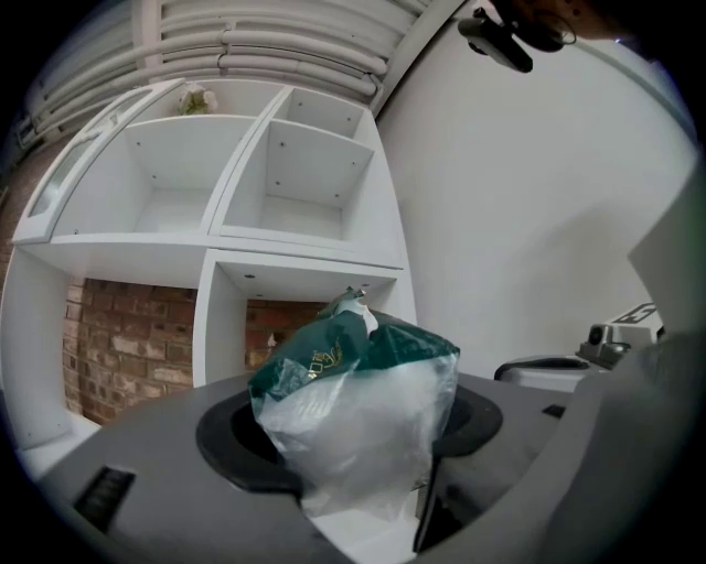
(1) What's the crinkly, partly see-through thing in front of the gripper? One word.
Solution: Bag
(2) What margin of depth does the surface at x=363, y=127 have over the surface at x=235, y=346? Roughly is fine.
Solution: About 8 in
(3) Along the viewing direction, how far away is the white shelf near x=298, y=248? Roughly is fine.
Solution: About 8 in
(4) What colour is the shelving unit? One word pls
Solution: White
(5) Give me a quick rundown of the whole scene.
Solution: A wrist or gripper camera looks past a grey and black gripper at a crinkly plastic bag, clear at the bottom and green at the top. Behind it is a mostly empty white shelving unit against a brick wall, with a small plant or flower decoration on an upper shelf. There's a plain pale wall on the right and white pipes running along the top.
